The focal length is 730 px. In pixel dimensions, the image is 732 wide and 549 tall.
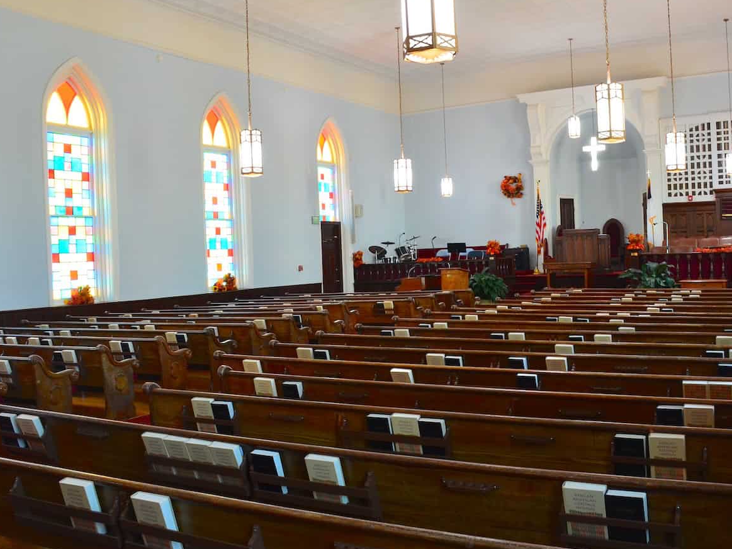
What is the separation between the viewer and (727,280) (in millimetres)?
12492

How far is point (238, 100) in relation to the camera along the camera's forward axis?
13164 millimetres

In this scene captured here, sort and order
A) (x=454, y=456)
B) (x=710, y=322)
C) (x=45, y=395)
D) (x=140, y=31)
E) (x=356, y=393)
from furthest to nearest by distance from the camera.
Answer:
(x=140, y=31) → (x=710, y=322) → (x=45, y=395) → (x=356, y=393) → (x=454, y=456)

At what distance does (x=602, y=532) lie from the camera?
6.65 feet

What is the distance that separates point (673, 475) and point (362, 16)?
11869 mm

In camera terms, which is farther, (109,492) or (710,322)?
(710,322)

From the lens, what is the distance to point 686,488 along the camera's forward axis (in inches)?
76.8

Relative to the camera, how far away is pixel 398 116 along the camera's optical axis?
1799 cm

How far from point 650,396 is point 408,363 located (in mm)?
1727

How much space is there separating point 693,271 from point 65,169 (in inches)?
409

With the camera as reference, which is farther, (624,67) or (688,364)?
(624,67)

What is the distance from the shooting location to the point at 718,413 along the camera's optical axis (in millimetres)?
2912

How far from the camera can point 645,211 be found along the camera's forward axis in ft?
56.1

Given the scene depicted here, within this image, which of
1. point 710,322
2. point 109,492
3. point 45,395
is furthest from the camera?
point 710,322

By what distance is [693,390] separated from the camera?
332cm

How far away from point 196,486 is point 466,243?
49.5 ft

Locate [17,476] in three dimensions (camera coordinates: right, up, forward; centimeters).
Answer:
(-115, -67, 247)

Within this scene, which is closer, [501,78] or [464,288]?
[464,288]

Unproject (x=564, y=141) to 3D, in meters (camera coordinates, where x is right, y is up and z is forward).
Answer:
(4.89, 3.26, 17.63)

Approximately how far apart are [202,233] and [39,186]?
9.77 feet

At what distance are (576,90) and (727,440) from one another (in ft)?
47.9

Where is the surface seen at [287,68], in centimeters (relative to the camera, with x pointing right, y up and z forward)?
(-154, 407, 1438)

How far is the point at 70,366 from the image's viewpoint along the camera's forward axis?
5533 mm
